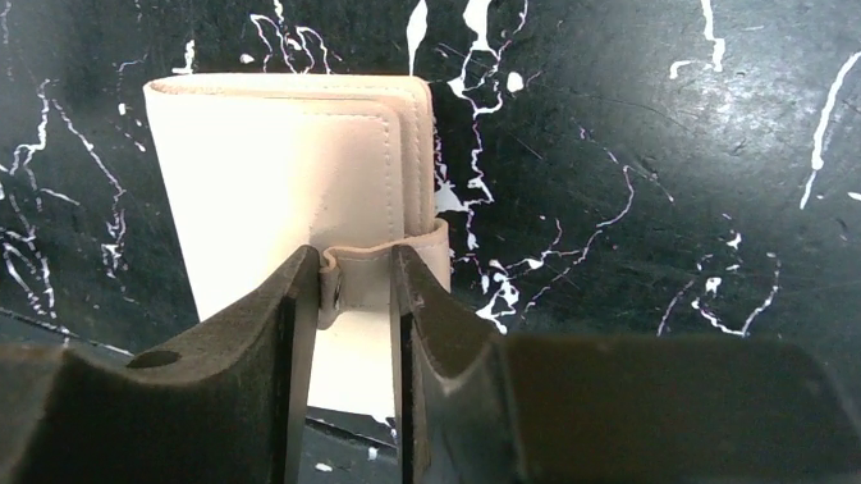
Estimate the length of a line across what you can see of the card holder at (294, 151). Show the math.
True size ≈ 7.7 cm
Edges: (185, 258), (445, 225)
Size in the image = √((445 - 185)² + (258 - 225)²) = 262 px
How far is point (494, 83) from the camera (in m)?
0.135
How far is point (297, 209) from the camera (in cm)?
14.7
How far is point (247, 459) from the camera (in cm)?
7.0
